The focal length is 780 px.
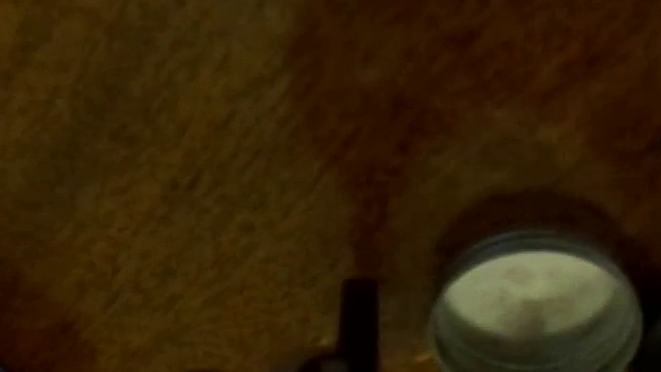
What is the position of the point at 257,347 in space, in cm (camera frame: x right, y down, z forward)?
(-1.8, 4.0, 18.9)

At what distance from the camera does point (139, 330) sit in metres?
0.191

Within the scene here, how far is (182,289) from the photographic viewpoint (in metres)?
0.181

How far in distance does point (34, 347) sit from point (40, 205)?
0.156 feet

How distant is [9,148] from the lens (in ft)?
0.544

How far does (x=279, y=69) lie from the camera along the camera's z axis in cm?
14.6

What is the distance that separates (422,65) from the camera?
0.464ft

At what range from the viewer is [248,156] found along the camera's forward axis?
15.8 cm

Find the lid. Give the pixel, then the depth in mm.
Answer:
[537, 325], 166 mm

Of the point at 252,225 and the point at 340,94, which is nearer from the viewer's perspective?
the point at 340,94

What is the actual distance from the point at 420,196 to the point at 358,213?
14 mm

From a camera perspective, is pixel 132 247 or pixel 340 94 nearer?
pixel 340 94

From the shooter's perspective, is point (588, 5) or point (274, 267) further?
point (274, 267)

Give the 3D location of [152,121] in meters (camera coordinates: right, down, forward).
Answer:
(-0.035, -0.013, 0.157)

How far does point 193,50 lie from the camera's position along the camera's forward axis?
0.480 feet

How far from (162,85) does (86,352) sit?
0.083 m

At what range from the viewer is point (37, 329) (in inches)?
7.72

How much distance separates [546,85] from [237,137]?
60 mm
